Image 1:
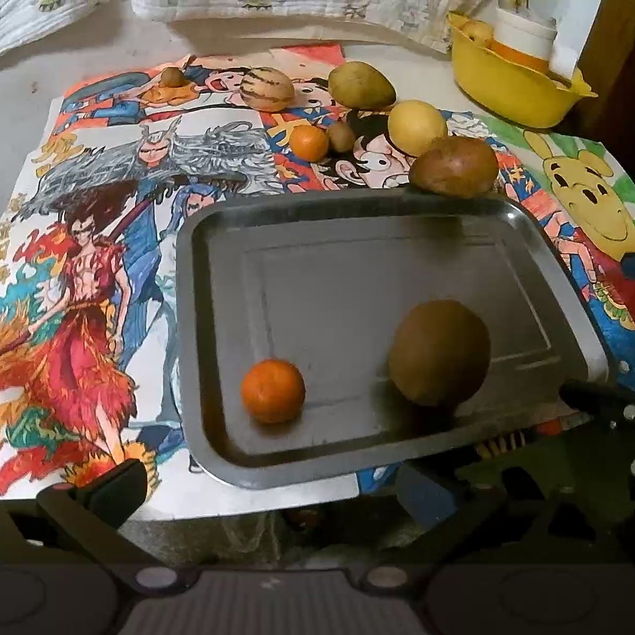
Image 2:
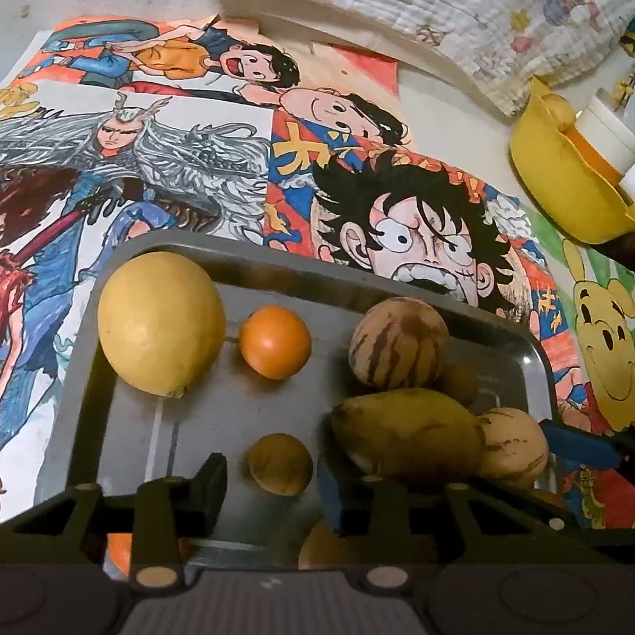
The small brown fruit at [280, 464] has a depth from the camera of 16.5 cm.
